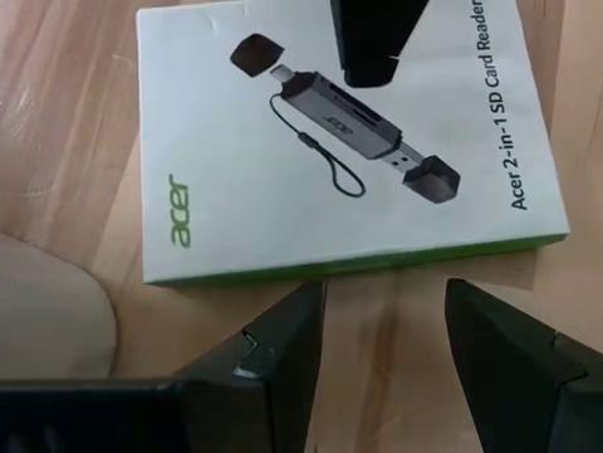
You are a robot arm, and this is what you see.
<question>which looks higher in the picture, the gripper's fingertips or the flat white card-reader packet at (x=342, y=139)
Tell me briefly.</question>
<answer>The flat white card-reader packet at (x=342, y=139) is higher in the picture.</answer>
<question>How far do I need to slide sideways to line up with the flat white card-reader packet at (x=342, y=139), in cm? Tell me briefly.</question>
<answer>Roughly 1.4 cm to the left.</answer>
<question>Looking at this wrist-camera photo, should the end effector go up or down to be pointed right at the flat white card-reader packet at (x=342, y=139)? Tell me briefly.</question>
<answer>Up, in its own frame.</answer>
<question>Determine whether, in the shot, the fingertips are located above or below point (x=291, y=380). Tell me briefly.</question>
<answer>The fingertips appear above point (x=291, y=380) in the shot.</answer>
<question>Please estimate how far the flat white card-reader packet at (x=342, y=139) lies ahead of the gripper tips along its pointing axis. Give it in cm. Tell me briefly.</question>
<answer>Roughly 2.8 cm ahead of the tips.</answer>
